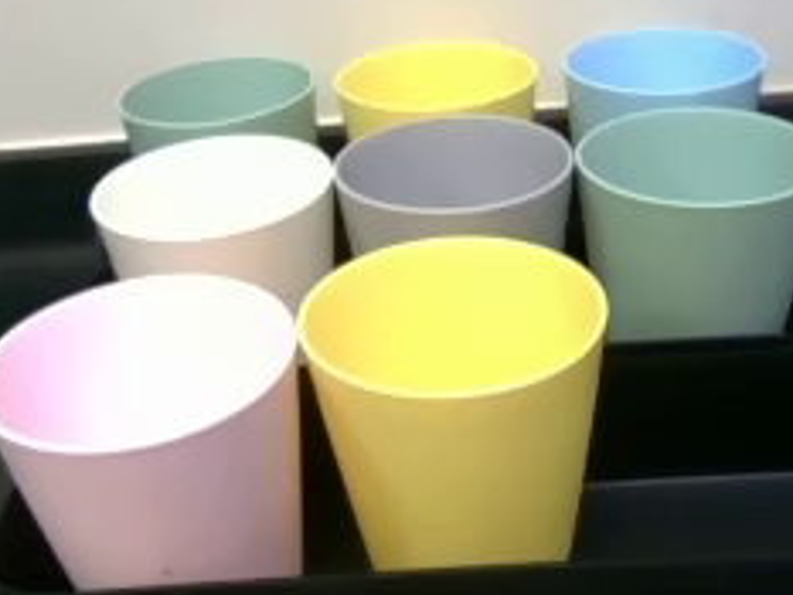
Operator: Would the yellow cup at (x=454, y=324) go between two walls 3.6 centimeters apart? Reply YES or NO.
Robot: NO
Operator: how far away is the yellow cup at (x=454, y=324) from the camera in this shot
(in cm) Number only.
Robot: 30.8
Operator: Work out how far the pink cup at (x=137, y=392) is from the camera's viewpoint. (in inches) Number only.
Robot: 11.6
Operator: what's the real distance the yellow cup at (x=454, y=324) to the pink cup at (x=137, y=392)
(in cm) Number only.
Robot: 8.7
